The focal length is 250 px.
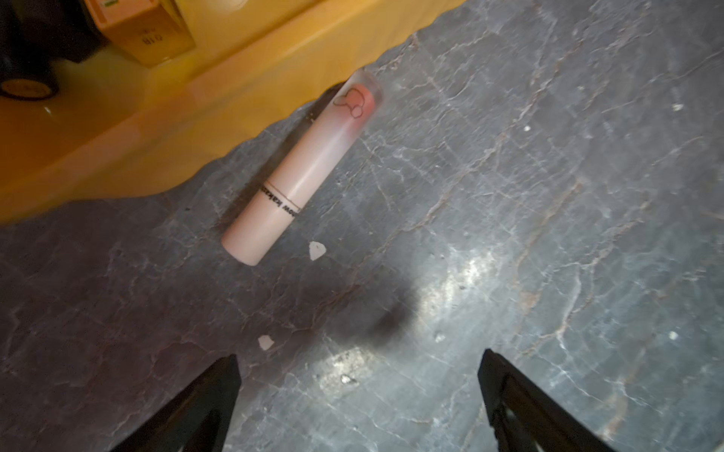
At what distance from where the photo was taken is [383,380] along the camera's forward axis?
0.132 meters

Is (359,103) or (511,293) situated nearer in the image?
(359,103)

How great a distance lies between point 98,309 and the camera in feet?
0.373

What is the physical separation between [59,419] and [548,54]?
0.951 feet

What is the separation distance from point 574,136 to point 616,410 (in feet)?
0.500

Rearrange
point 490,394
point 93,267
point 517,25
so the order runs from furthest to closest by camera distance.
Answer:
point 517,25
point 93,267
point 490,394

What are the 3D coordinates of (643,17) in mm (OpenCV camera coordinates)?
(159, -109, 142)

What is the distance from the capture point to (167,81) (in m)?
0.111

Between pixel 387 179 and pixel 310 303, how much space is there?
0.069m

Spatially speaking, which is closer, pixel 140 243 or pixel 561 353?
pixel 140 243

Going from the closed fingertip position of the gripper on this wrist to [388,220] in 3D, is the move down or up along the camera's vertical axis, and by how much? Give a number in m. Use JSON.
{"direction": "up", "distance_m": 0.052}

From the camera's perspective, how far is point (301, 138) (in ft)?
0.362

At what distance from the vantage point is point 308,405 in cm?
12.7

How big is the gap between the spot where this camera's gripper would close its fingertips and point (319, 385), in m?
0.046

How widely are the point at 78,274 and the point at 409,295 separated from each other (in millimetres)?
152

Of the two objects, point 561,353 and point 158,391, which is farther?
point 561,353

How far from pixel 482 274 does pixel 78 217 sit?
0.194m

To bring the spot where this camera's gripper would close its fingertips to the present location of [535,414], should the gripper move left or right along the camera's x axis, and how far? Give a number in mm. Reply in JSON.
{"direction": "right", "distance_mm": 46}

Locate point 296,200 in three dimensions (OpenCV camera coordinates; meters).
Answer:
(-0.026, -0.009, 0.107)

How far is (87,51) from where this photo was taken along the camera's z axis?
0.101 meters

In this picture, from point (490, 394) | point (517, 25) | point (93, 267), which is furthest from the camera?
point (517, 25)

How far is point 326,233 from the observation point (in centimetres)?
12.5

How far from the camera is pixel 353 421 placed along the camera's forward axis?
0.428ft

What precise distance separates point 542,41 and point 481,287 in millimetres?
127

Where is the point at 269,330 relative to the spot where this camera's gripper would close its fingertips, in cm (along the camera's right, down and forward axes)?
(-4.3, -0.2, 2.8)

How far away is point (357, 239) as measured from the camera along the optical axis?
0.418ft

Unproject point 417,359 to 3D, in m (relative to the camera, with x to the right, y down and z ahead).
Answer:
(0.031, 0.067, 0.134)
